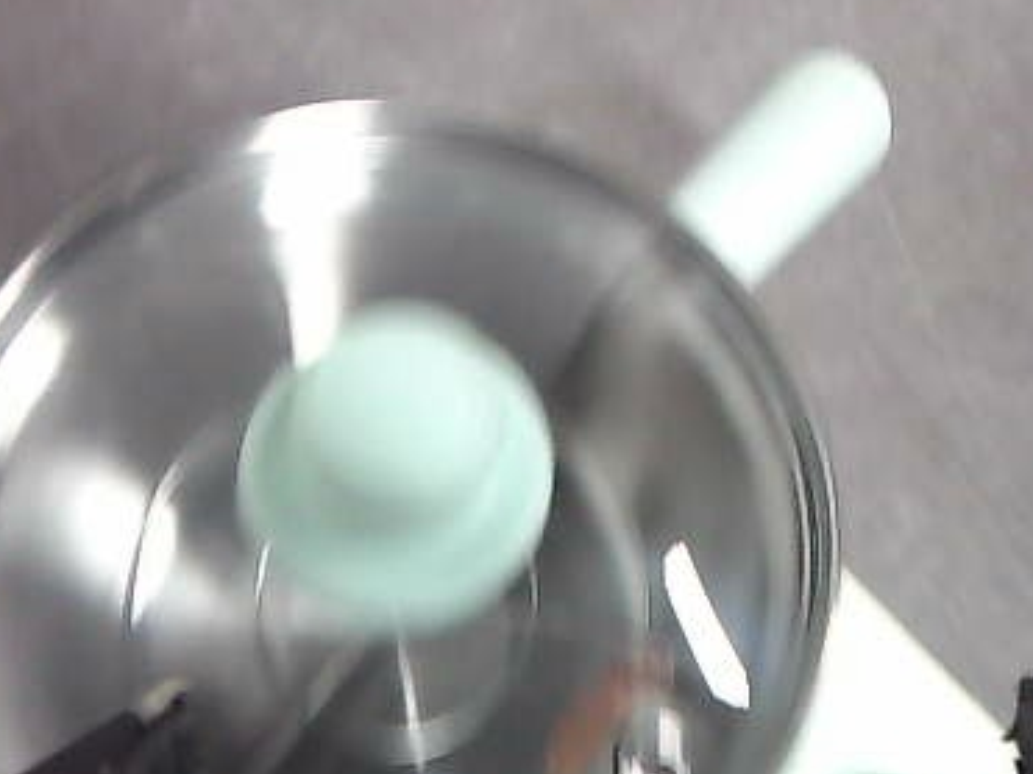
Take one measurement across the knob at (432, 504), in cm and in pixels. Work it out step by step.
Physical size: about 4.8 cm
Edges: (292, 365), (511, 583)
Size in pixels = sqrt((511 - 292)^2 + (583 - 365)^2) = 309 px
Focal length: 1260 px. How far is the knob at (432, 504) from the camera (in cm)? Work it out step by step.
Distance from the camera = focal length * physical size / size in pixels = 1260 * 4.8 / 309 = 19.6 cm
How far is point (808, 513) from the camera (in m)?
0.230
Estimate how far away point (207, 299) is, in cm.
25.8
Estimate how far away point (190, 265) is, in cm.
25.0
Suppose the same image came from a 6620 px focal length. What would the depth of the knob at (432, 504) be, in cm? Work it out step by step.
Distance from the camera = focal length * physical size / size in pixels = 6620 * 4.8 / 309 = 102.8 cm
